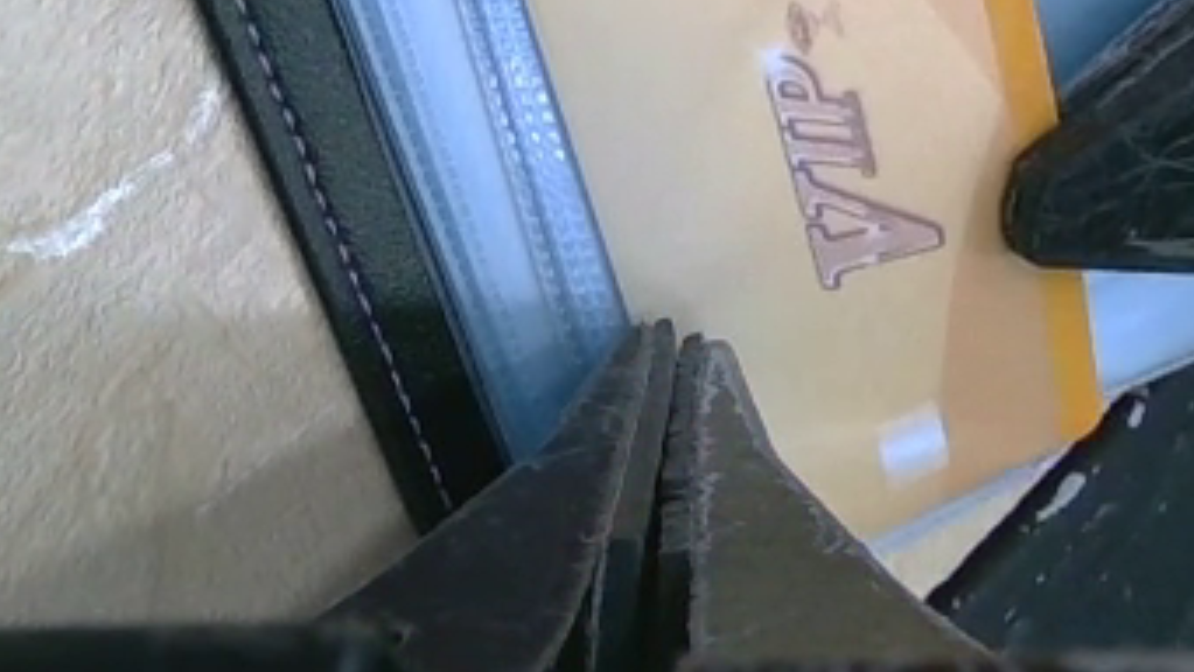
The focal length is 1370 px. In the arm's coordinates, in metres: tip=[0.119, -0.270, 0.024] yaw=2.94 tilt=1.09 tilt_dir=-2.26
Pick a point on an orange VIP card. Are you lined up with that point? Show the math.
Orange VIP card: at (779, 117)
Spot straight below the gripper: (589, 359)
Offset right in the image ≈ 0.007 m
Offset up in the image ≈ 0.028 m
Image right, in the arm's axes = (cos(yaw), sin(yaw)) = (cos(2.94), sin(2.94)) = (-0.980, 0.200)
Image up, in the arm's axes = (-sin(yaw), cos(yaw)) = (-0.200, -0.980)
Move = offset right × image right + offset up × image up = 0.007 × (-0.980, 0.200) + 0.028 × (-0.200, -0.980) = (-0.012, -0.026) m
Goal = tip + move = (0.119, -0.270) + (-0.012, -0.026) = (0.107, -0.296) m
Distance to move = √((-0.012)² + (-0.026)²) = 0.029 m
Lined up (within 0.02 m)? 0.029 ≥ 0.02, so no
